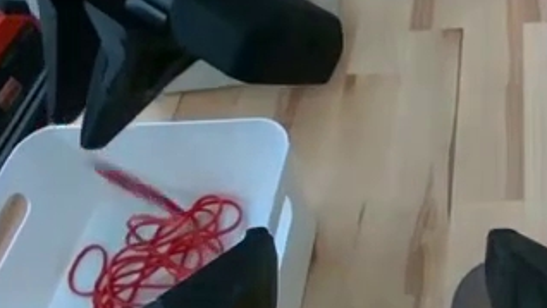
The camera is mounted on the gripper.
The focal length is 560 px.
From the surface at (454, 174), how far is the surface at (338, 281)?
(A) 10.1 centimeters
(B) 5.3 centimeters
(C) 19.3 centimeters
A
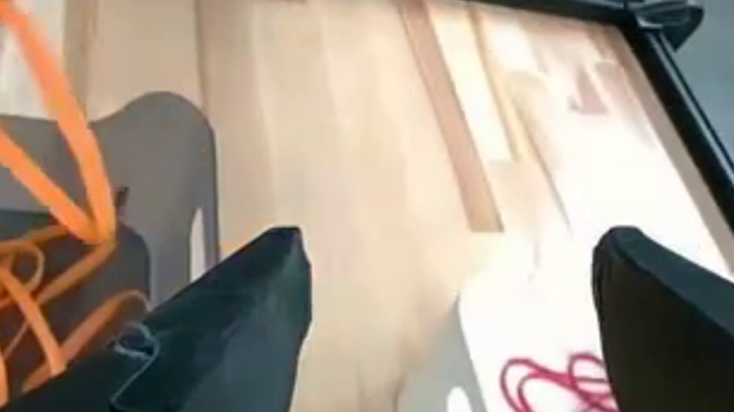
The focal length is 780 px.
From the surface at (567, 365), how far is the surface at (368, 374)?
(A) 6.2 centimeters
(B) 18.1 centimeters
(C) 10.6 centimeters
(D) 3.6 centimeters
C
